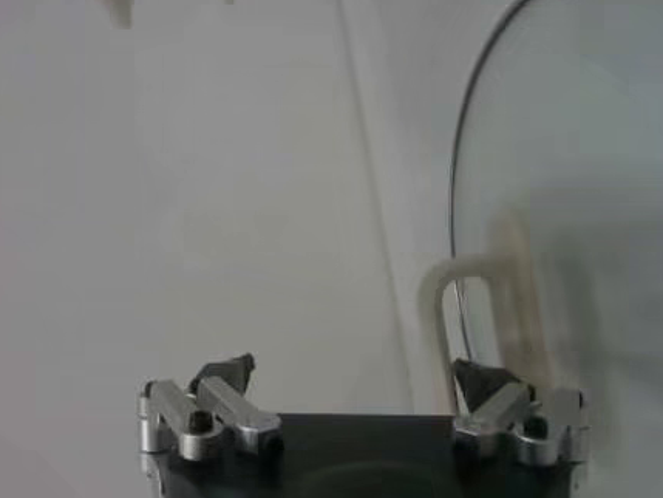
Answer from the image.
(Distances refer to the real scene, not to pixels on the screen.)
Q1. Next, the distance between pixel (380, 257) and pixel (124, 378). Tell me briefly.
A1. The straight-line distance between pixel (380, 257) and pixel (124, 378) is 32.1 cm.

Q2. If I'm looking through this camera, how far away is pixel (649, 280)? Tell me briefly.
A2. The camera is separated from pixel (649, 280) by 18.6 cm.

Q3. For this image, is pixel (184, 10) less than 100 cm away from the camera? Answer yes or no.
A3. Yes.

